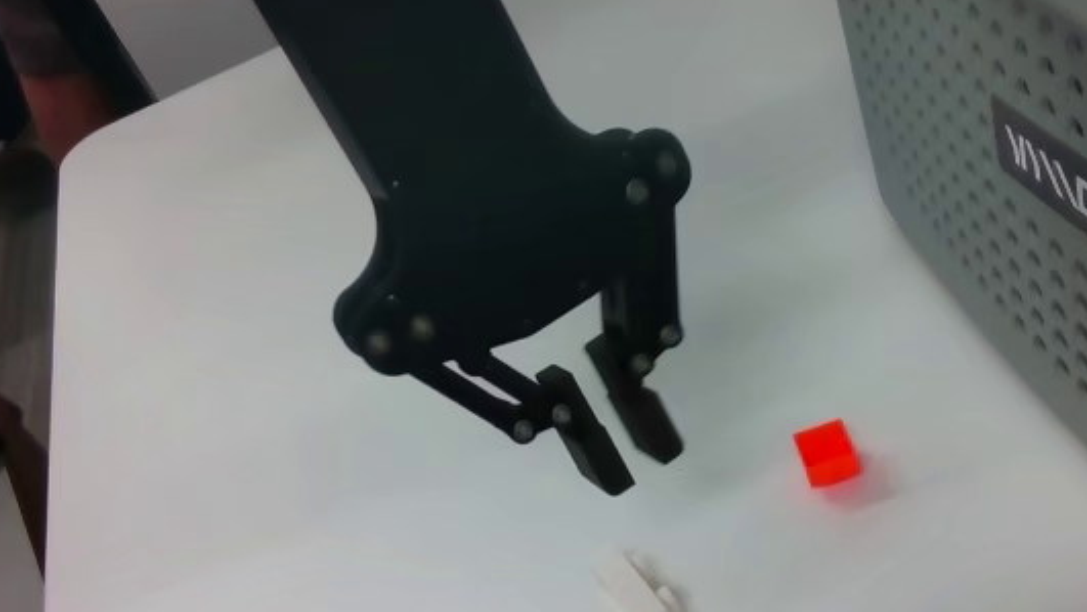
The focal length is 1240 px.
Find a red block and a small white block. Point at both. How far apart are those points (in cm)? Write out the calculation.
Red block: pixel (832, 461), depth ~ 36.8 cm
Small white block: pixel (623, 584), depth ~ 37.4 cm
Difference across the image ~ 7.2 cm
Depth difference = 37.4 - 36.8 = 0.6 cm
Total distance = sqrt(difference across the image**2 + depth difference**2) = sqrt(7.2**2 + 0.6**2) = 7.2 cm
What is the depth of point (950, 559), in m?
0.347
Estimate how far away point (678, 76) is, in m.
0.566
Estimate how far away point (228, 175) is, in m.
0.638
